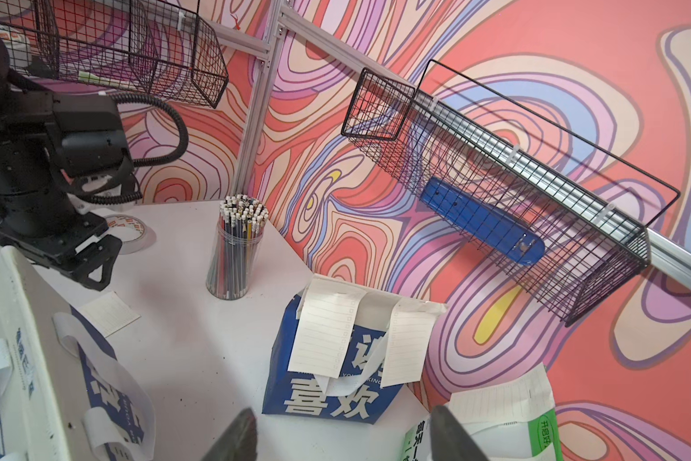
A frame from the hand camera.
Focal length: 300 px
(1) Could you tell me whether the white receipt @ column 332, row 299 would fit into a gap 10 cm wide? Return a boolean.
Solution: True
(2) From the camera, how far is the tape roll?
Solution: Around 62.4 cm.
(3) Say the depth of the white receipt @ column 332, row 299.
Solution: Around 37.4 cm.
